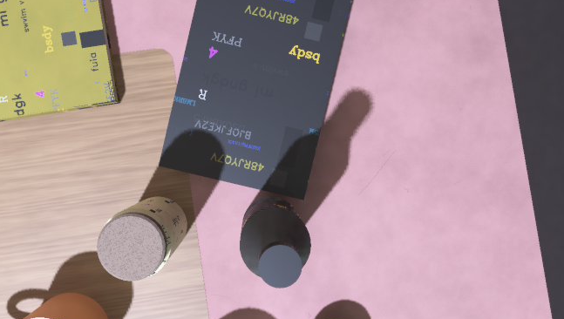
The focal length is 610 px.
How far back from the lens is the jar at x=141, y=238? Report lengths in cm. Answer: 49cm
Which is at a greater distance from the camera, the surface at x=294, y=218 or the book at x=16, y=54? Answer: the book at x=16, y=54
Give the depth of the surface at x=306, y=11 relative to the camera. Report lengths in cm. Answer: 63cm
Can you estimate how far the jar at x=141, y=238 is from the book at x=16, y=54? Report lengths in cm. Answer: 25cm
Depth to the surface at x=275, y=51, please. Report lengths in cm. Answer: 63cm
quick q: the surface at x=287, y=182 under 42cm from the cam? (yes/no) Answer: no
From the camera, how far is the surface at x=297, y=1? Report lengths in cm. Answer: 63cm
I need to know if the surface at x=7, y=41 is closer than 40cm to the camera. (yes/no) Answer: no
